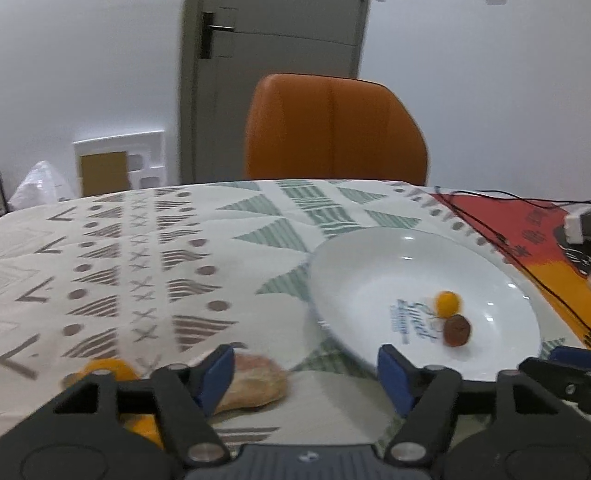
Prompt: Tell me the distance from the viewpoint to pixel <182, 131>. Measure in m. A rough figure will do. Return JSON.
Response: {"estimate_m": 1.54}

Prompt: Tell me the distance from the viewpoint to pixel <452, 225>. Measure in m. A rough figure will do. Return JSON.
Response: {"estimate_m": 0.43}

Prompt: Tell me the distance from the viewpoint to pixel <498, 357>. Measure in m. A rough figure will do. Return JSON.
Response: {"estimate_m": 0.23}

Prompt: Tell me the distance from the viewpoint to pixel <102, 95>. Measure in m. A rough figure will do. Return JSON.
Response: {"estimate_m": 1.32}

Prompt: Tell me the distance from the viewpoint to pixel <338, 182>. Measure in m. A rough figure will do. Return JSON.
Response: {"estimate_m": 0.55}

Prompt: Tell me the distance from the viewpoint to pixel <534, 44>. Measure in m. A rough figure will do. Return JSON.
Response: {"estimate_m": 0.69}

